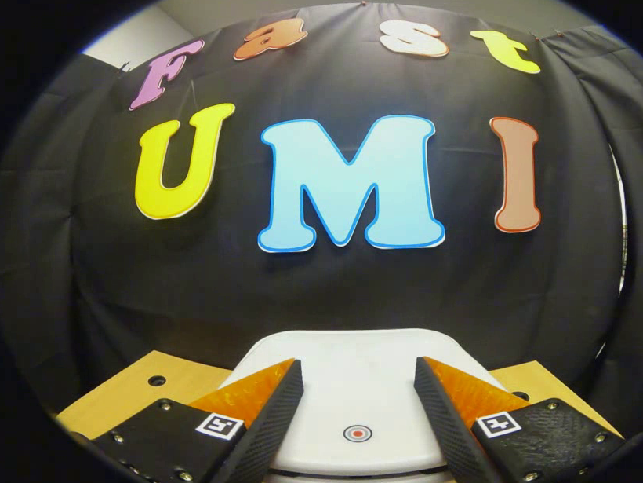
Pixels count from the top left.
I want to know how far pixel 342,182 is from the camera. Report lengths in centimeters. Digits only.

42.4

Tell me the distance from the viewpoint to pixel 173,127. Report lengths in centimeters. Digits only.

49.6

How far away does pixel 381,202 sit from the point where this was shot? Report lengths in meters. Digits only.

0.416

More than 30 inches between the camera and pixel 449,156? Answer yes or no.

No.

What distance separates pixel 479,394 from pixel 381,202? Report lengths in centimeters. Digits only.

37.4

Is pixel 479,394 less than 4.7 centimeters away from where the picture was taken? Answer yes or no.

No.

